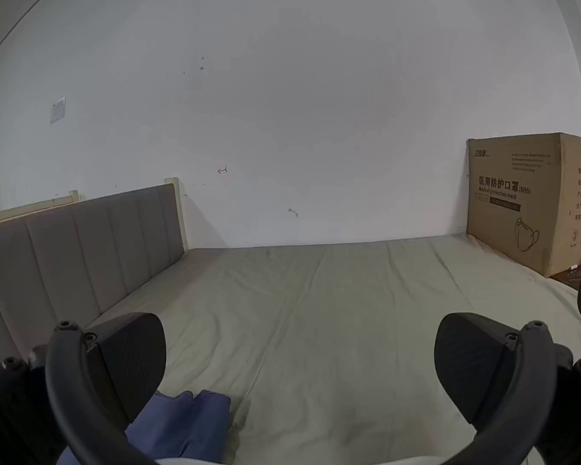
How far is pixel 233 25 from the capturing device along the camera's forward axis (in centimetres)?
91.4

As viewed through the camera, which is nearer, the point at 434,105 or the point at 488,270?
the point at 488,270

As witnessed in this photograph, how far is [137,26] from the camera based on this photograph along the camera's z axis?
2.991 ft

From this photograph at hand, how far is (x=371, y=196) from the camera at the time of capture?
3.625ft

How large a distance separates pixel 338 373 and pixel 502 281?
0.622m

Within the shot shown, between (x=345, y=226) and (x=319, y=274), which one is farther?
(x=345, y=226)

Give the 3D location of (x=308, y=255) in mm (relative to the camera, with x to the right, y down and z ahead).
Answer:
(79, 99, 1058)

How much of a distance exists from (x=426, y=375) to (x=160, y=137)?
55.86 inches

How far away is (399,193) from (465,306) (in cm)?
67.9

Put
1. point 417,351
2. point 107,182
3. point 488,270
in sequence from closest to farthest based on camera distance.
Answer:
point 417,351
point 488,270
point 107,182

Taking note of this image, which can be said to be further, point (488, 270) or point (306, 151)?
point (306, 151)

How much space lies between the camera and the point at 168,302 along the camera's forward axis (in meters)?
0.715

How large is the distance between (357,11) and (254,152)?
2.942 ft

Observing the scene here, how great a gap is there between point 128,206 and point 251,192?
566 millimetres

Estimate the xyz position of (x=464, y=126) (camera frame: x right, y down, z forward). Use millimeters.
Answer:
(884, -510, 950)

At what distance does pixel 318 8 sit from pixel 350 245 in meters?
1.189

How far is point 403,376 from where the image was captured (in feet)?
1.272

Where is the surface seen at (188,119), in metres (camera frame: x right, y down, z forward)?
(-0.521, -0.552, 1.076)

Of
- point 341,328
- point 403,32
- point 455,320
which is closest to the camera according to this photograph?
point 455,320

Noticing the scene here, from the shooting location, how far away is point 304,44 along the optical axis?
922mm

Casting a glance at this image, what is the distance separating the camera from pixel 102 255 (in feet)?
2.116

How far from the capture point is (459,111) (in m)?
0.930

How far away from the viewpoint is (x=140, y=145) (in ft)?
3.699
